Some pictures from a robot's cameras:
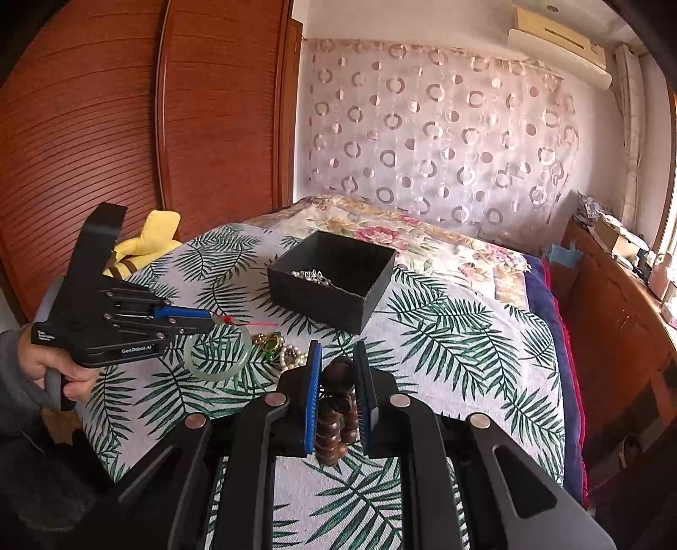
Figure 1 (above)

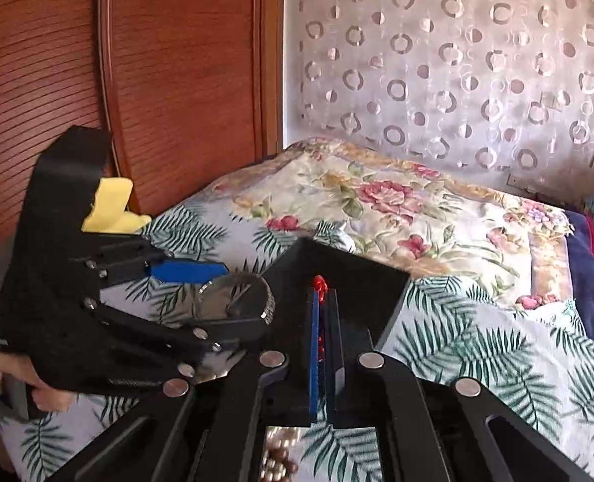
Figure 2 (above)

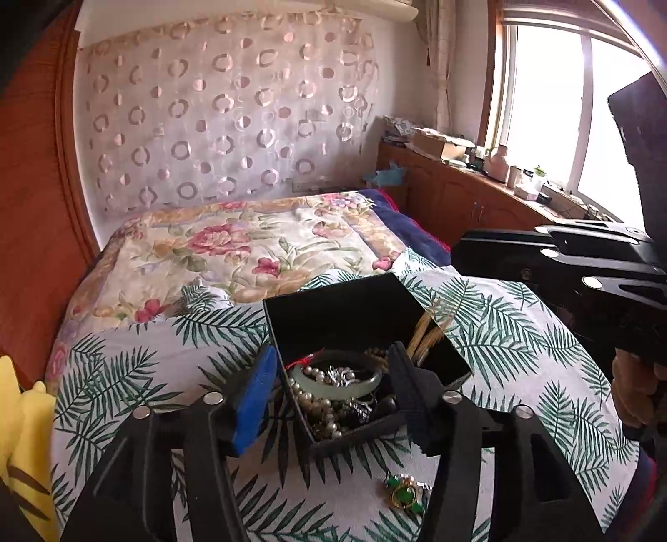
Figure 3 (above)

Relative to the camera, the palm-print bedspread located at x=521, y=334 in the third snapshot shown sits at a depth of twenty-six centimetres.
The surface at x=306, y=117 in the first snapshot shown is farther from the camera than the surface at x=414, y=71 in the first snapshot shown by fifty-six centimetres.
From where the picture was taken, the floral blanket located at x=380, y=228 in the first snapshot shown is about one hundred thirty-one centimetres away.
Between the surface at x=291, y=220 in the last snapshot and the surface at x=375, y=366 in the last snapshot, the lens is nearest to the surface at x=375, y=366 in the last snapshot.
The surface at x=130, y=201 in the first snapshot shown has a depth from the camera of sixty-eight centimetres.
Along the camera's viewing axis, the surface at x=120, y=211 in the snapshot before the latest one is sixty-five centimetres out.
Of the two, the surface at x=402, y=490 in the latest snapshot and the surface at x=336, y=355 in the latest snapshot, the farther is the surface at x=336, y=355 in the latest snapshot.
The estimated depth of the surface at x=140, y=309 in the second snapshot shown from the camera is thirty-two centimetres.
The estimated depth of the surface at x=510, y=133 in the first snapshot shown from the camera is one hundred thirty-six centimetres.
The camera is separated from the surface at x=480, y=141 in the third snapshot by one hundred forty-five centimetres.
